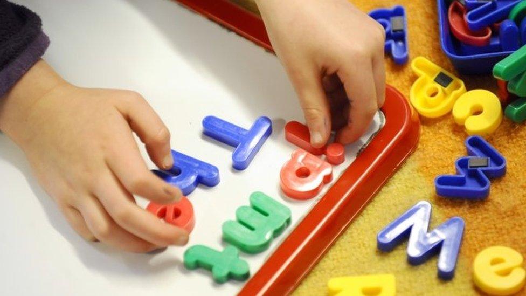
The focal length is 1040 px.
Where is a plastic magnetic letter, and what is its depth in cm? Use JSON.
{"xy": [424, 239], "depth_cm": 51.9}
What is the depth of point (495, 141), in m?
0.562
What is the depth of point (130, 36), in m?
0.638
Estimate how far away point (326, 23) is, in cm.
53.9
